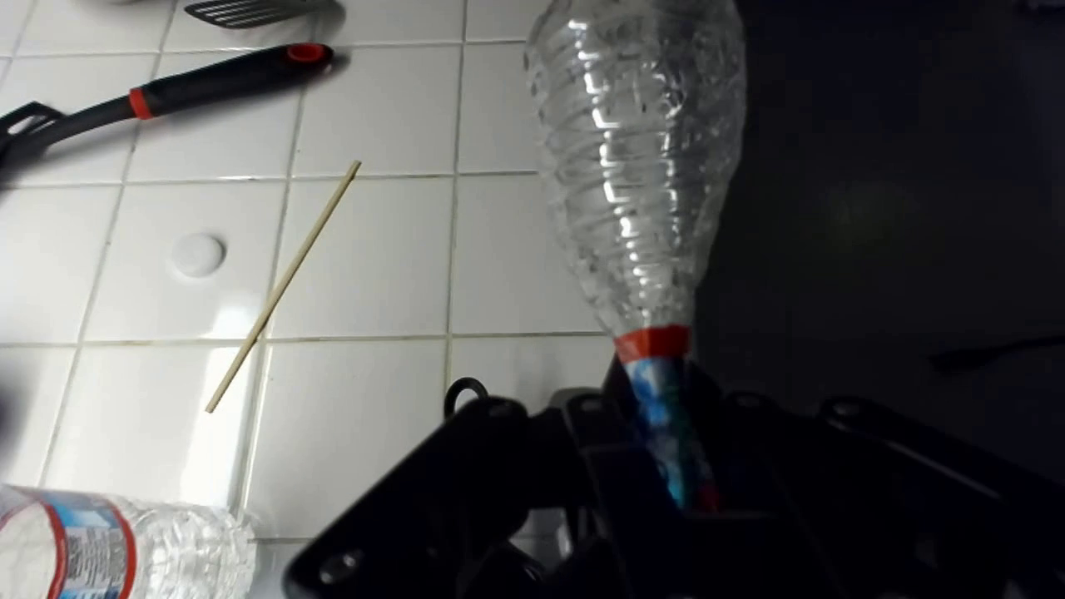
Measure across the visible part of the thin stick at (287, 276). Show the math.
Real size: about 18.6 cm
Edges: (207, 411), (357, 160)
Size in pixels = sqrt((357 - 207)^2 + (411 - 160)^2) = 292 px
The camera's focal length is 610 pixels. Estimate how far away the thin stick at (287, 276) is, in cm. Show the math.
Distance = focal length * real size / size in pixels = 610 * 18.6 / 292 = 38.9 cm
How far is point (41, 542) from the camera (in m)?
0.194
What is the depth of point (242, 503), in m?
0.338
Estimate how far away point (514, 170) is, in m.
0.411
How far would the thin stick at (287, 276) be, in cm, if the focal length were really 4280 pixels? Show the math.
Distance = focal length * real size / size in pixels = 4280 * 18.6 / 292 = 272.6 cm
